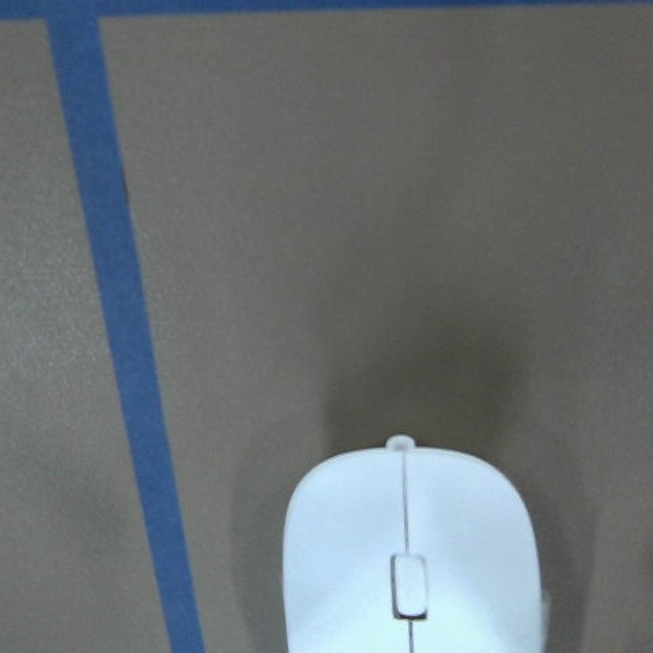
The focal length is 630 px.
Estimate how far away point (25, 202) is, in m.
0.137
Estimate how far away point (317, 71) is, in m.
0.120
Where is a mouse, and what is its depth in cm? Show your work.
Location: (411, 547)
Endpoints: (283, 543), (535, 543)
Apparent size = 535 - 283 = 252 px
True size ~ 5.6 cm
Depth = focal length * true size / apparent size = 630 * 5.6 / 252 = 14.0 cm
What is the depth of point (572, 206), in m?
0.127
